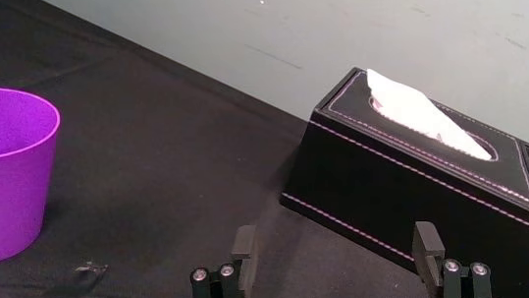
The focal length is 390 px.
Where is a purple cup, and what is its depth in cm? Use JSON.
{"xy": [18, 167], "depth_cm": 18.3}
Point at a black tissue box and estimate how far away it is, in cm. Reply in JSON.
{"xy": [425, 177], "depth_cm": 27.2}
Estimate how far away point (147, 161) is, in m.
0.319
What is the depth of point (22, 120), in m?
0.226
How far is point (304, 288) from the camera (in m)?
0.263
